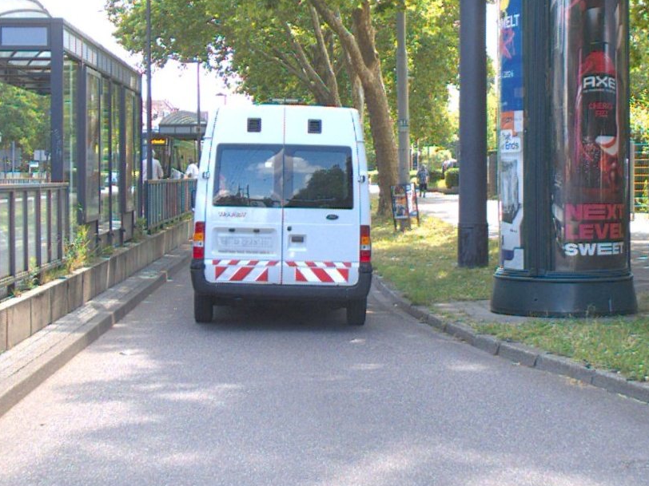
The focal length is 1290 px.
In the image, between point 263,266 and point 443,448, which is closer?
point 443,448

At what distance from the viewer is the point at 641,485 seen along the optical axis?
6699 mm

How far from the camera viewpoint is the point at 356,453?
292 inches

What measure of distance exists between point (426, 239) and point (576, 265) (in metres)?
16.9

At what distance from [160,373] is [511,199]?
221 inches

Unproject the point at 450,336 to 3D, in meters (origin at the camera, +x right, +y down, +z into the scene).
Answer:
(1.32, 0.93, 13.61)

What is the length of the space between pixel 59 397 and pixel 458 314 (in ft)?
21.8

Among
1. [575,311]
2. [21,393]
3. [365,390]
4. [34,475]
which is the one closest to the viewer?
[34,475]

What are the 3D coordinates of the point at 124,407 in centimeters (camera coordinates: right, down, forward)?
(-135, 106, 876)

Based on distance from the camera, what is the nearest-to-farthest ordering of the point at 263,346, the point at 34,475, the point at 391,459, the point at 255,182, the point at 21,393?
the point at 34,475, the point at 391,459, the point at 21,393, the point at 263,346, the point at 255,182

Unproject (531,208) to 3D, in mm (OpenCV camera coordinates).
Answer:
(2298, -362, 14350)

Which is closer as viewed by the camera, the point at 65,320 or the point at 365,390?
the point at 365,390

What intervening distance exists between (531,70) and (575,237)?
181 cm

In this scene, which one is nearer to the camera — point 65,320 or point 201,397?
point 201,397

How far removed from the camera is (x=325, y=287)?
13161 mm

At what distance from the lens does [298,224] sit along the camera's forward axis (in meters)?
13.1

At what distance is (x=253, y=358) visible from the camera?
449 inches

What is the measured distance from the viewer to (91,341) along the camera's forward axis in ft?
40.0

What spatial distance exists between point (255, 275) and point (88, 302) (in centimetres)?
264

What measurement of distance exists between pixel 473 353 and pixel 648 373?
260 cm

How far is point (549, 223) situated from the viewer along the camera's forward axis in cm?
1428

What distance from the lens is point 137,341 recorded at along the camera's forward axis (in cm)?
1264

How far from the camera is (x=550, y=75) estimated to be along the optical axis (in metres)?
14.2
